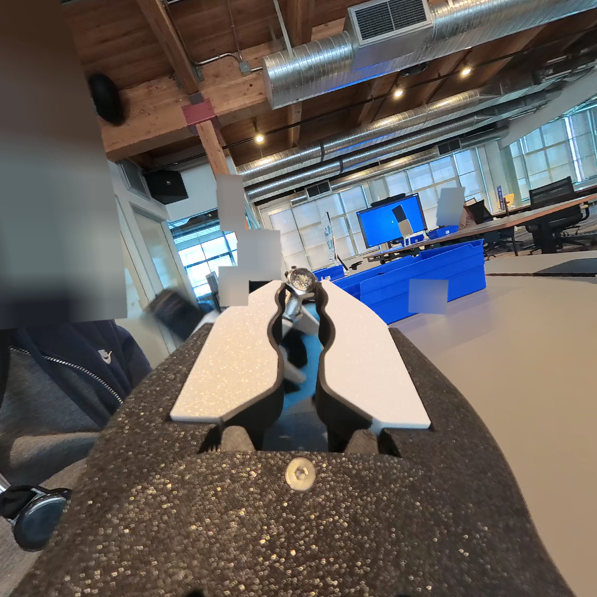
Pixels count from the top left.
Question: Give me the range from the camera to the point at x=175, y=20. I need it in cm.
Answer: 225.5 cm

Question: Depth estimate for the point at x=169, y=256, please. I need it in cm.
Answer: 390.3 cm

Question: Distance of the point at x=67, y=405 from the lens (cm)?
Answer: 24.6 cm

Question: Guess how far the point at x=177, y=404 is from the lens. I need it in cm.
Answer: 6.6 cm

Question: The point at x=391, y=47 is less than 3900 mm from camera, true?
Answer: yes

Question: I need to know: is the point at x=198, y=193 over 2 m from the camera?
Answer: yes

